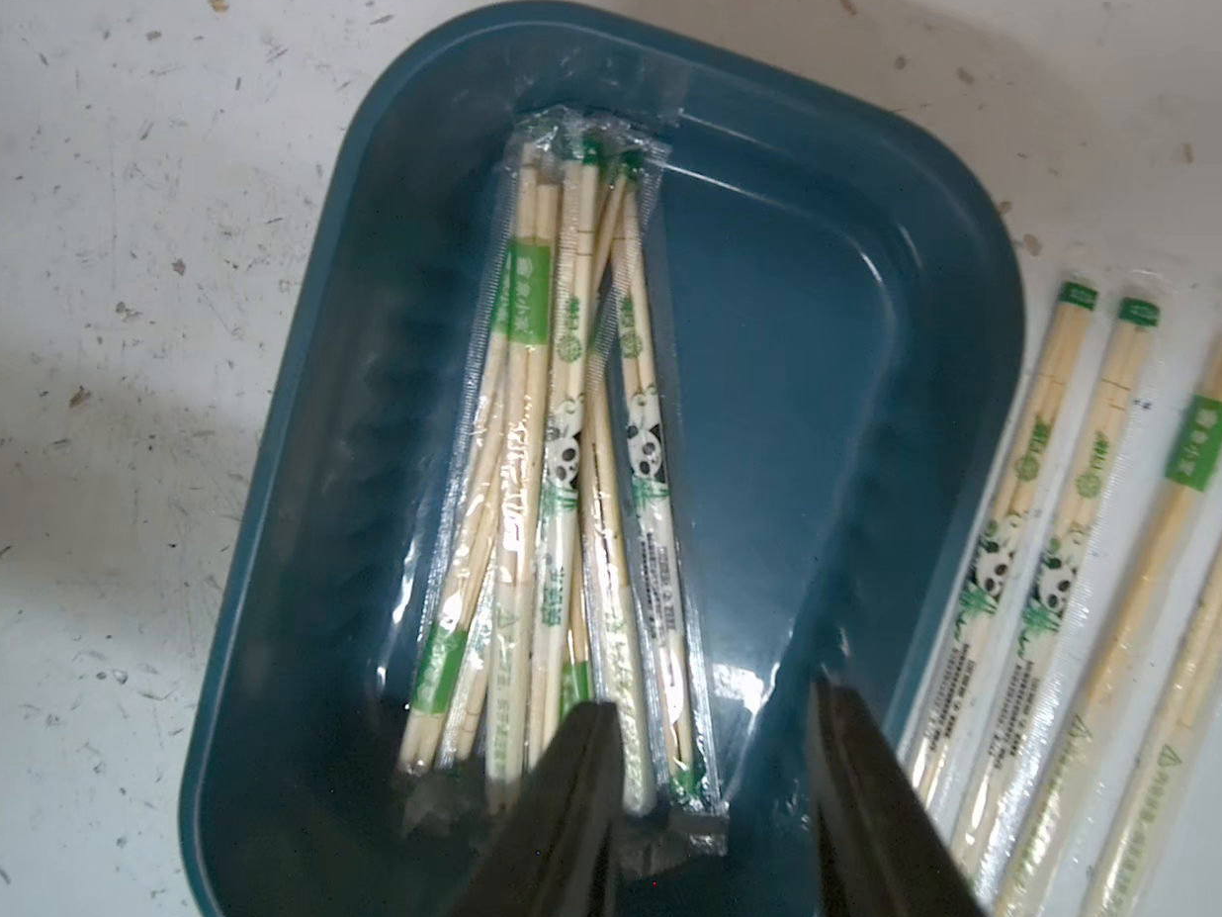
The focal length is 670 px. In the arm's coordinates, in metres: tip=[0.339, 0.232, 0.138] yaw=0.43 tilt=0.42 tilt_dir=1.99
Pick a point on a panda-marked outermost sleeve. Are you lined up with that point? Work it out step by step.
Panda-marked outermost sleeve: pixel (647, 453)
Going straight down, the gripper lands at: (704, 508)
Error right in the image ≈ -0.019 m
Error up in the image ≈ 0.019 m
Image right, in the arm's axes = (cos(yaw), sin(yaw)) = (cos(0.43), sin(0.43)) = (0.909, 0.417)
Image up, in the arm's axes = (-sin(yaw), cos(yaw)) = (-0.417, 0.909)
Move = error right * image right + error up * image up = -0.019 * (0.909, 0.417) + 0.019 * (-0.417, 0.909) = (-0.025, 0.009) m
Goal = tip + move = (0.339, 0.232) + (-0.025, 0.009) = (0.314, 0.241) m
Distance to move = sqrt((-0.025)^2 + 0.009^2) = 0.027 m
Lined up (within 0.02 m)? 0.027 >= 0.02, so no
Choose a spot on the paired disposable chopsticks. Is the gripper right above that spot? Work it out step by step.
Paired disposable chopsticks: pixel (553, 447)
Going straight down, the gripper lands at: (704, 508)
Error right in the image ≈ -0.048 m
Error up in the image ≈ 0.021 m
Image right, in the arm's axes = (cos(yaw), sin(yaw)) = (cos(0.43), sin(0.43)) = (0.909, 0.417)
Image up, in the arm's axes = (-sin(yaw), cos(yaw)) = (-0.417, 0.909)
Move = error right * image right + error up * image up = -0.048 * (0.909, 0.417) + 0.021 * (-0.417, 0.909) = (-0.052, -0.001) m
Goal = tip + move = (0.339, 0.232) + (-0.052, -0.001) = (0.287, 0.231) m
Distance to move = sqrt((-0.052)^2 + (-0.001)^2) = 0.052 m
Lined up (within 0.02 m)? 0.052 >= 0.02, so no
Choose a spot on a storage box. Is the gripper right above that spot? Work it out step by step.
Storage box: pixel (768, 399)
Going straight down, the gripper lands at: (704, 508)
Error right in the image ≈ 0.020 m
Error up in the image ≈ 0.035 m
Image right, in the arm's axes = (cos(yaw), sin(yaw)) = (cos(0.43), sin(0.43)) = (0.909, 0.417)
Image up, in the arm's axes = (-sin(yaw), cos(yaw)) = (-0.417, 0.909)
Move = error right * image right + error up * image up = 0.020 * (0.909, 0.417) + 0.035 * (-0.417, 0.909) = (0.004, 0.040) m
Goal = tip + move = (0.339, 0.232) + (0.004, 0.040) = (0.343, 0.272) m
Distance to move = sqrt(0.004^2 + 0.040^2) = 0.040 m
Lined up (within 0.02 m)? 0.040 >= 0.02, so no
